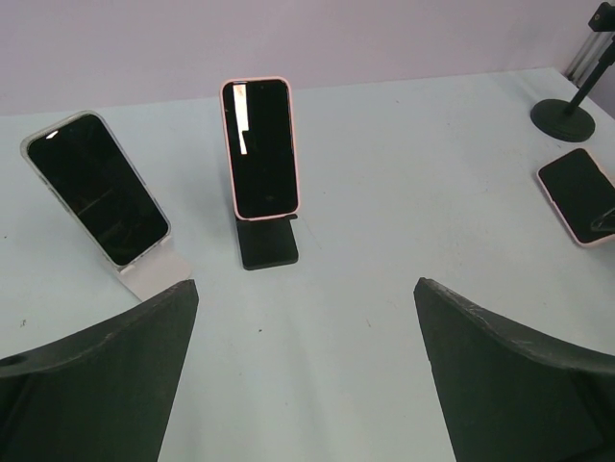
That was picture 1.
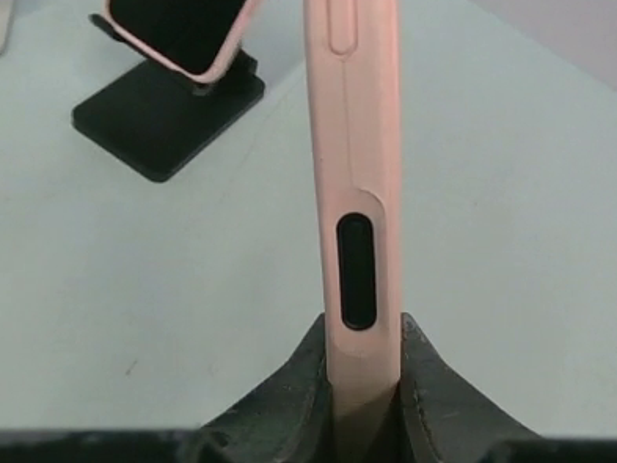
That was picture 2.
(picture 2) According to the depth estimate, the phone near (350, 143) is 8.7 centimeters from the camera.
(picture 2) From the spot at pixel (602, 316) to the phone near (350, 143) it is 38.4 centimeters.
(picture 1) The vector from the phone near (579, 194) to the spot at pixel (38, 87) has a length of 82.9 centimeters.
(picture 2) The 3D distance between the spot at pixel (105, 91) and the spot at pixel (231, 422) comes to 35.6 centimeters.
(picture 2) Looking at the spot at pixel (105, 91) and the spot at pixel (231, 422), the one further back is the spot at pixel (105, 91).
